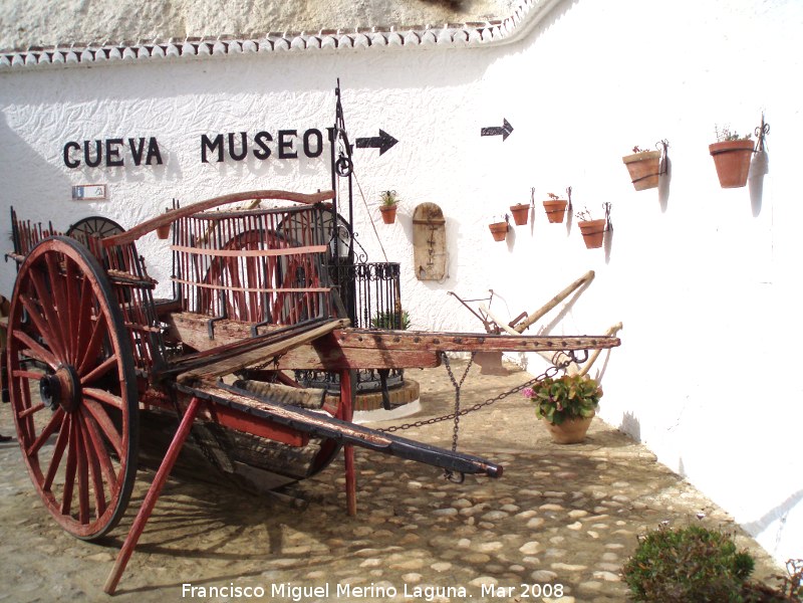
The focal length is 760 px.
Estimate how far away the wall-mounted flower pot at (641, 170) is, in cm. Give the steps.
Endpoints: (641, 150), (641, 190)
Actual size ≈ 27.5 cm
Size in pixels = 190 − 150 = 40 px
Distance from the camera = focal length × actual size / size in pixels = 760 × 27.5 / 40 = 522.5 cm
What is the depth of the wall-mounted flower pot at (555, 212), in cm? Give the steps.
Endpoints: (543, 205), (567, 205)
Actual size ≈ 23.5 cm
Size in pixels = 567 − 543 = 24 px
Distance from the camera = focal length × actual size / size in pixels = 760 × 23.5 / 24 = 744.2 cm
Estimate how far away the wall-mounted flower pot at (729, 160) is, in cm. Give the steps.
Endpoints: (732, 139), (732, 188)
Actual size ≈ 25.0 cm
Size in pixels = 188 − 139 = 49 px
Distance from the camera = focal length × actual size / size in pixels = 760 × 25.0 / 49 = 387.8 cm
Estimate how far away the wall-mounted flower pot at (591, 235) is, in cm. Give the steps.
Endpoints: (591, 219), (591, 249)
Actual size ≈ 24.7 cm
Size in pixels = 249 − 219 = 30 px
Distance from the camera = focal length × actual size / size in pixels = 760 × 24.7 / 30 = 625.7 cm
